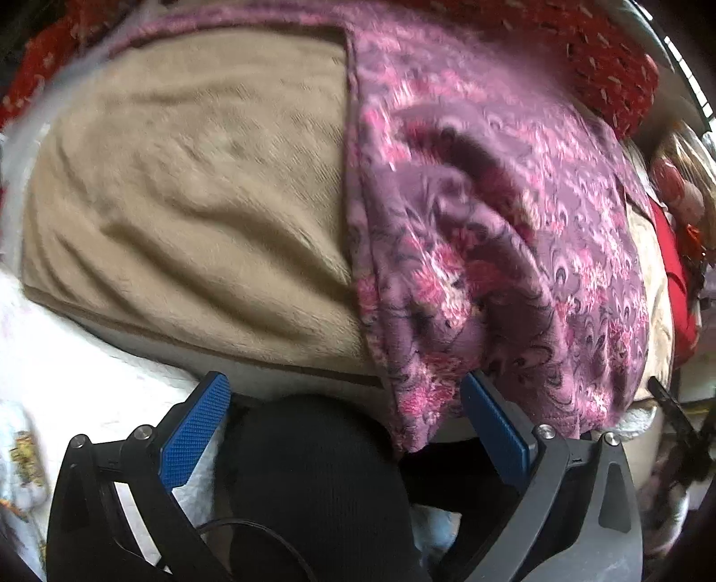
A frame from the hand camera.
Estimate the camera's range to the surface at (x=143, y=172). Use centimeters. About 13.9 centimeters.
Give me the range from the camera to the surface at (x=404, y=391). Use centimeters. That's 14.0 centimeters.
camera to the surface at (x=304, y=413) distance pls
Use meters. Approximately 0.180 meters.
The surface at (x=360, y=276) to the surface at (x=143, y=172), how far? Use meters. Roughly 0.168 meters.
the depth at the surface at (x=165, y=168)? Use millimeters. 143 millimeters.
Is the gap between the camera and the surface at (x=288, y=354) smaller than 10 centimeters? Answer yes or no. no
